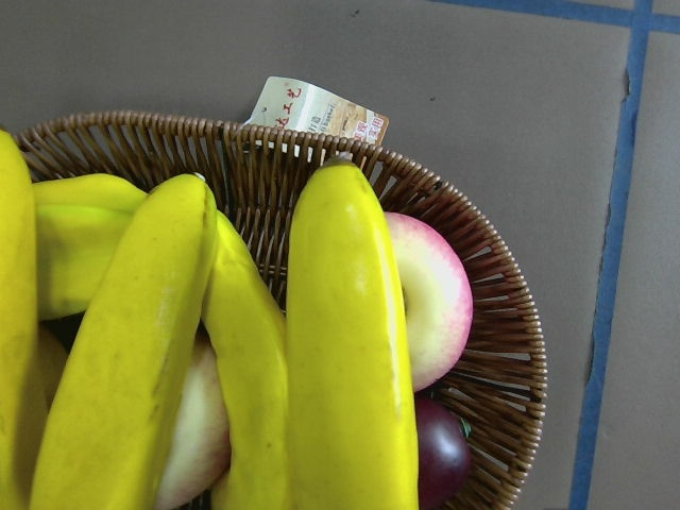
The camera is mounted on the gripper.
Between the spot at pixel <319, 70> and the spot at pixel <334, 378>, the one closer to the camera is the spot at pixel <334, 378>.
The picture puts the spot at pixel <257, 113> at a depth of 11 inches.
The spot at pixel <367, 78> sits 11 inches from the camera.
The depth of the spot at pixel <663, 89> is 11 inches.
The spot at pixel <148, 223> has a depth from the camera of 8 inches.
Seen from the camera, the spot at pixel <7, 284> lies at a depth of 7 inches.
